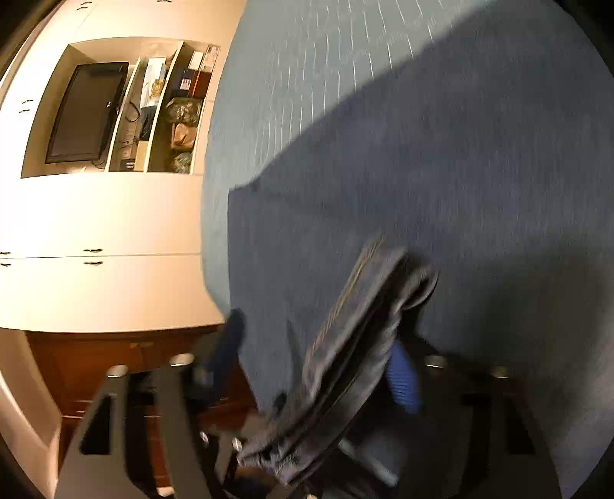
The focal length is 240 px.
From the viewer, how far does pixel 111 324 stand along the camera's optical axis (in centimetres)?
117.1

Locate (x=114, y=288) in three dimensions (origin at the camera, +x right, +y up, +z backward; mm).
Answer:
(-1300, -210, -1173)

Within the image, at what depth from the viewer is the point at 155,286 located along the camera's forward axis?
54.24 inches

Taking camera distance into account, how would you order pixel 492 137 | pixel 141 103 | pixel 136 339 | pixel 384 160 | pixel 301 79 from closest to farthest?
pixel 492 137 → pixel 384 160 → pixel 301 79 → pixel 141 103 → pixel 136 339

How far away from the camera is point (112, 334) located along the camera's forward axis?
1189 millimetres

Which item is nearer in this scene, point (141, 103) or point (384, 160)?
point (384, 160)

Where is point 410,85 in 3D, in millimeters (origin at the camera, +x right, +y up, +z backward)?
(50, 86, -90)

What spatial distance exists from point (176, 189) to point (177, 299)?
2.508 feet

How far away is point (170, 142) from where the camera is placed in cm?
125.5

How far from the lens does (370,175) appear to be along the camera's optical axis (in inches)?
4.68

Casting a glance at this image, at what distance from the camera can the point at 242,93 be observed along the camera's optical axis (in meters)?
0.35

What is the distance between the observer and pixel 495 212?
0.07 meters

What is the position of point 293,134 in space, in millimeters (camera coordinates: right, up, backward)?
(-16, 118, -209)

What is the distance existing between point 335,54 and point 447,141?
0.512 feet

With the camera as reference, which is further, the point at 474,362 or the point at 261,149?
the point at 261,149

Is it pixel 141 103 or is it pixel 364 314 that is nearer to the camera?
pixel 364 314

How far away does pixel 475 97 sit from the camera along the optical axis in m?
0.06

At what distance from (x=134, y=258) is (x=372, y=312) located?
5.412ft

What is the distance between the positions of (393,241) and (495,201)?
0.171 ft

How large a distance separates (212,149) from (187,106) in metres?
1.20

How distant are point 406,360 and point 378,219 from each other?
0.07 metres

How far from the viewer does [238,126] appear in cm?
35.3

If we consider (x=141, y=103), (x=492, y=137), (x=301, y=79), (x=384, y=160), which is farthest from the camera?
(x=141, y=103)
